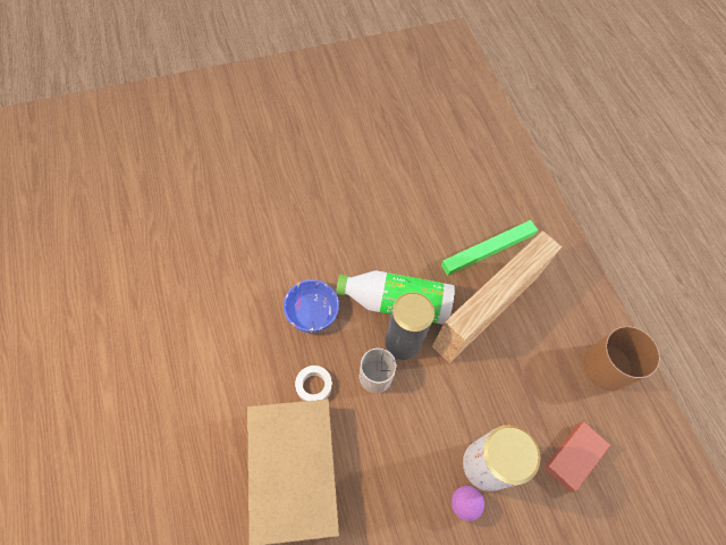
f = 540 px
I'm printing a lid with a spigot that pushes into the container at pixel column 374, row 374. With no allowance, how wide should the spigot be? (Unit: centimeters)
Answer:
4.5
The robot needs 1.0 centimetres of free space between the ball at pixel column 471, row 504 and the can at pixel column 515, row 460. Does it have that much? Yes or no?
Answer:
No
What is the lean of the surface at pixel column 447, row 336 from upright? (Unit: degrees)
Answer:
0
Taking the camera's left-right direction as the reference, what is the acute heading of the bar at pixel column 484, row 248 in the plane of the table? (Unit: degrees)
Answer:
27
